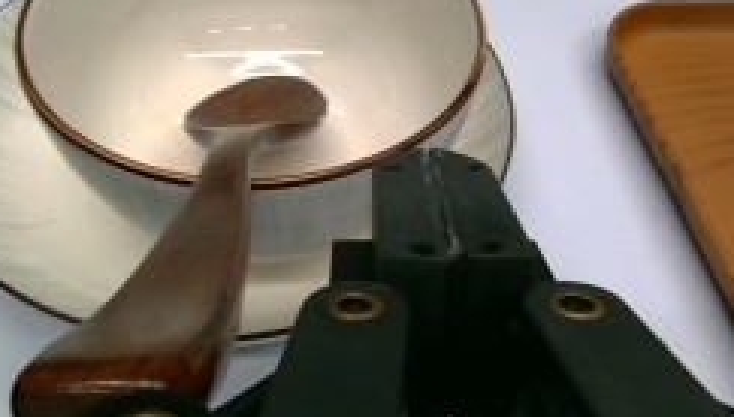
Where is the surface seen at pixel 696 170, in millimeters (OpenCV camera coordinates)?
(119, -14, 234)

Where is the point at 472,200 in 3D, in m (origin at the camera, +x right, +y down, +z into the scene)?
(0.016, -0.001, 0.098)

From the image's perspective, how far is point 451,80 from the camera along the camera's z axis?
17.3 cm

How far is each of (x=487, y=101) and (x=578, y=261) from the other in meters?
0.06

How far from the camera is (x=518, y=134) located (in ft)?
0.80

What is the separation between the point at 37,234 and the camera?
192mm

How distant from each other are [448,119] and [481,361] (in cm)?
7.5

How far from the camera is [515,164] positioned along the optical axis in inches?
9.19

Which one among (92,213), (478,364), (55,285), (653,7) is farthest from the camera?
(653,7)

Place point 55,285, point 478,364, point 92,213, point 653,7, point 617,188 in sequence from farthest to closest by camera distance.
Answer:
1. point 653,7
2. point 617,188
3. point 92,213
4. point 55,285
5. point 478,364

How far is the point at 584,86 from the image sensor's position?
10.39 inches

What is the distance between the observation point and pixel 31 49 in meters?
0.15

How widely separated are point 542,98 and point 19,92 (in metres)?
0.19

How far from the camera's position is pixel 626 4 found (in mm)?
301

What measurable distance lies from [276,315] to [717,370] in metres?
0.13

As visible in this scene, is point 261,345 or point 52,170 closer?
point 261,345

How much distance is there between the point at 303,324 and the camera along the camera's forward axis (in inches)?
2.85

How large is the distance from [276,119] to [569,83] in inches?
5.19

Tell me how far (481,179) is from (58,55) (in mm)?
118

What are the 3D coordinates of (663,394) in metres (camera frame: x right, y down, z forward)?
(0.028, 0.017, 0.061)

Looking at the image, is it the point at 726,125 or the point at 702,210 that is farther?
the point at 726,125

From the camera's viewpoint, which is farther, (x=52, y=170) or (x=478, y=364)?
(x=52, y=170)

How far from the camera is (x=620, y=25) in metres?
0.27
